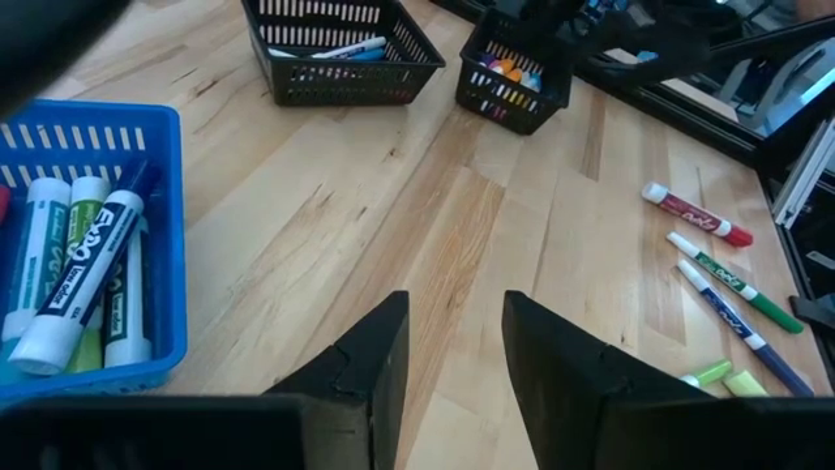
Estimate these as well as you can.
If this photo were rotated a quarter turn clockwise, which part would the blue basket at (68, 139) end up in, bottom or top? top
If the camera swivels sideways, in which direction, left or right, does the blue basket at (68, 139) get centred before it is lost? left
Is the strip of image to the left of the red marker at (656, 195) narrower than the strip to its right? no
